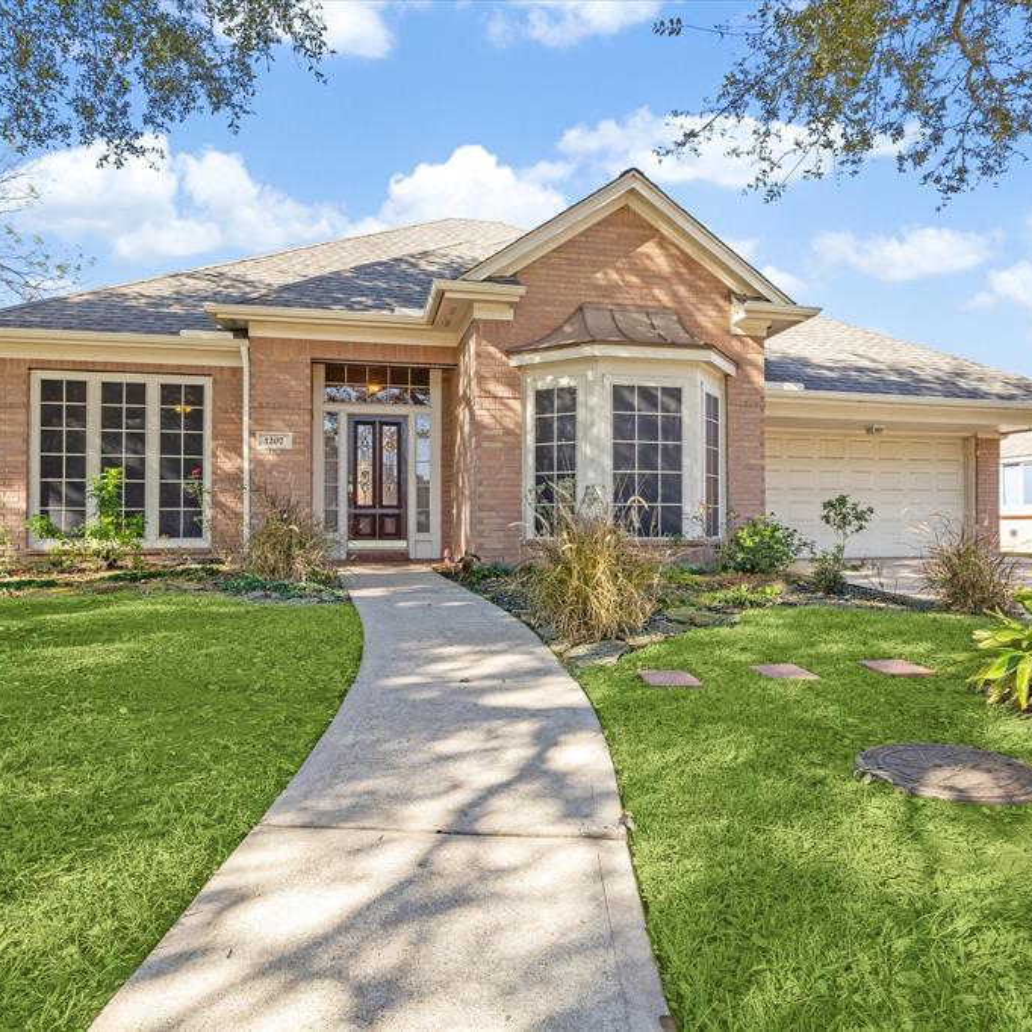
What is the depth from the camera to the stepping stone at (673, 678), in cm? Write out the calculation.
Edges: (640, 678), (699, 679)
Actual span parallel to the image plane ≈ 36.0 cm
Span in pixels = √((699 - 640)² + (679 - 678)²) = 59 px
Focal length ≈ 750 px
Depth = focal length · actual span / span in pixels = 750 · 36.0 / 59 = 457.6 cm
